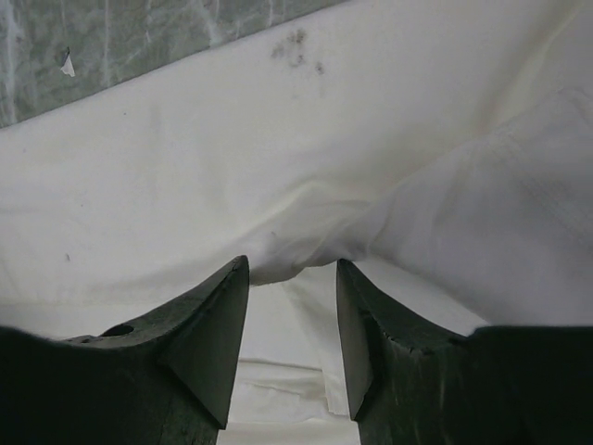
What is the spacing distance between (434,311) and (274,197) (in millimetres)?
86

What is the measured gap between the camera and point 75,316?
0.268 meters

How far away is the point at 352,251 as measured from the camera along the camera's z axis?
14.8 cm

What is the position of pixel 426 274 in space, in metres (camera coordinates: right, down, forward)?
(0.048, 0.021, 0.143)

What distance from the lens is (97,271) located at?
9.41 inches

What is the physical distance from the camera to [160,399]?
0.062m

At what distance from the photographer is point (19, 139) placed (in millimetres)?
224

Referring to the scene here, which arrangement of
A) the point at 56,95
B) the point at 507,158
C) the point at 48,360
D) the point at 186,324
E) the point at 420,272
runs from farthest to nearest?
the point at 56,95
the point at 420,272
the point at 507,158
the point at 186,324
the point at 48,360

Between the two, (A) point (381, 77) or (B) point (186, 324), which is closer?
(B) point (186, 324)

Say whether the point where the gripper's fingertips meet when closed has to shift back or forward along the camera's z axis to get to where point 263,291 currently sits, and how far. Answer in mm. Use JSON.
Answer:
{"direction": "forward", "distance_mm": 45}

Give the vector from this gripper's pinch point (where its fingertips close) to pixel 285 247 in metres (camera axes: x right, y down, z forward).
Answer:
(-0.003, -0.006, 0.019)

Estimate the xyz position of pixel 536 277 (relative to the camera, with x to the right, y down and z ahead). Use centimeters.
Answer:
(8.5, 2.1, 13.2)

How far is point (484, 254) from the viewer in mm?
133

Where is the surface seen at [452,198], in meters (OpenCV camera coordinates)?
(0.054, -0.008, 0.131)

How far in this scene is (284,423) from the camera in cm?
22.4

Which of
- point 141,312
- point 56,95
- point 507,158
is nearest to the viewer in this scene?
point 507,158

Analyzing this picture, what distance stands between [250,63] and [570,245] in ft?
0.462

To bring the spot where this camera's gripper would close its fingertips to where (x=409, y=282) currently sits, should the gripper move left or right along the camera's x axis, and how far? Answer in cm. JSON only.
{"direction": "right", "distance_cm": 4.8}

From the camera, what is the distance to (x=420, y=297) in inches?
5.86

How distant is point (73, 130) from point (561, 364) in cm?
24.0

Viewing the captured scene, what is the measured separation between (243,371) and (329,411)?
0.183 ft

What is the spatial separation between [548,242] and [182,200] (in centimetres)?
16.4

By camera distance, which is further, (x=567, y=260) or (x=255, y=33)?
(x=255, y=33)

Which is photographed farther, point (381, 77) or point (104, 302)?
point (104, 302)

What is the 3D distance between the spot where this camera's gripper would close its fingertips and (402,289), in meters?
0.047

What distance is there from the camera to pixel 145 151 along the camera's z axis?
189mm

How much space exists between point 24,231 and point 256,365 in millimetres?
191
